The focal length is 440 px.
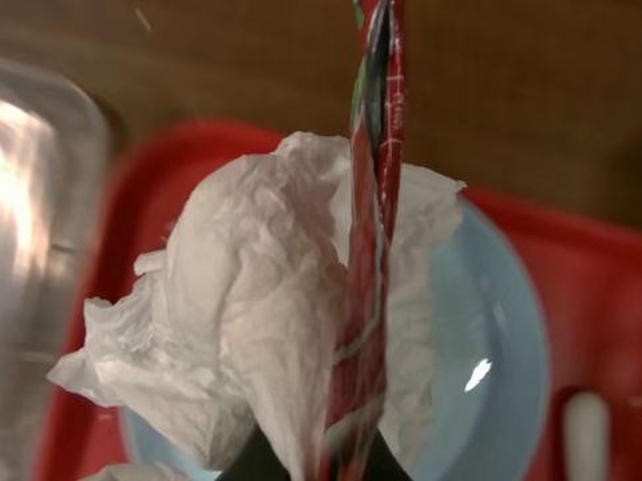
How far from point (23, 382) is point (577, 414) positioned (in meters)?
0.233

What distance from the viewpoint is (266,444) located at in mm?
63

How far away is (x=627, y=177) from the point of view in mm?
207

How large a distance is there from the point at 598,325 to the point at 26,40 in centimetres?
27.2

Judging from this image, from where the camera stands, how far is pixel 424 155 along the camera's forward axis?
19.1 centimetres

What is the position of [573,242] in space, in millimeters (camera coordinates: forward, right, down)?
(200, 117, 1)

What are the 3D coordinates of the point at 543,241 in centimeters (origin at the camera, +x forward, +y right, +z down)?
(19.8, 10.2, 0.0)

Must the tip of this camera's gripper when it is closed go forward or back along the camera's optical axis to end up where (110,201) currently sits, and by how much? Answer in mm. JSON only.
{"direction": "forward", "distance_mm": 70}

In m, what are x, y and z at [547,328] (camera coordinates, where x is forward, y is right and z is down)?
(0.199, 0.105, 0.040)

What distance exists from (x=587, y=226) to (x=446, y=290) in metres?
0.075

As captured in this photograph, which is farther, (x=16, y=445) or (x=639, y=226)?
(x=639, y=226)

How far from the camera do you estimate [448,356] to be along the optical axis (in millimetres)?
189

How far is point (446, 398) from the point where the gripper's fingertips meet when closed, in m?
0.114

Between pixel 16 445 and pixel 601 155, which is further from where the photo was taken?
pixel 601 155

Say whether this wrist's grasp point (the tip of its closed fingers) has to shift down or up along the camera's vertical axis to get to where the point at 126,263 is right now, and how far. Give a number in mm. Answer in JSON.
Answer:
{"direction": "up", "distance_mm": 25}

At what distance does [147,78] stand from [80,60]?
1.01 inches

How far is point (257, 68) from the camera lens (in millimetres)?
180

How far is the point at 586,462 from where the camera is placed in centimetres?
19.5

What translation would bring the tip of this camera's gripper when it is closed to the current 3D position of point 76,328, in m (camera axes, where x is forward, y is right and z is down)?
(0.071, -0.093, 0.000)

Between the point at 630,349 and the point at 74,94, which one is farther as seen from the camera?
the point at 630,349

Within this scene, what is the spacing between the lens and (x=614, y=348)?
20.4cm

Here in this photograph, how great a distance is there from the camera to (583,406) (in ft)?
0.641

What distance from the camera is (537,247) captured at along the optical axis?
0.648 ft

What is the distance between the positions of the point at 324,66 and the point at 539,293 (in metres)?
0.140

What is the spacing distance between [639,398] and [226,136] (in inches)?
8.91
